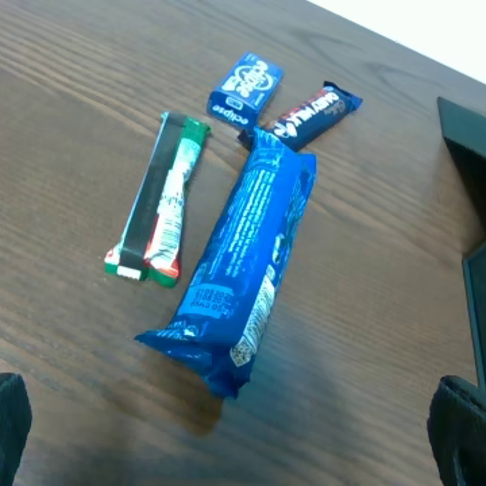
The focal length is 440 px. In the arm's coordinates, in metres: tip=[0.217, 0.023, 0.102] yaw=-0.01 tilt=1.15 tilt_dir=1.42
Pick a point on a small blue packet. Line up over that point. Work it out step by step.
Small blue packet: pixel (242, 93)
Where the gripper would land: below the image
Gap right in the image ~ 0.039 m
Gap up in the image ~ 0.264 m
Image right, in the arm's axes = (cos(yaw), sin(yaw)) = (cos(-0.01), sin(-0.01)) = (1.000, -0.010)
Image up, in the arm's axes = (-sin(yaw), cos(yaw)) = (0.010, 1.000)
Move = gap right * image right + gap up * image up = 0.039 * (1.000, -0.010) + 0.264 * (0.010, 1.000) = (0.042, 0.264) m
Goal = tip + move = (0.217, 0.023) + (0.042, 0.264) = (0.259, 0.287) m
Length of the move = sqrt(0.042**2 + 0.264**2) = 0.267 m
Lined up before moving (within 0.02 m)? 0.267 >= 0.02, so no
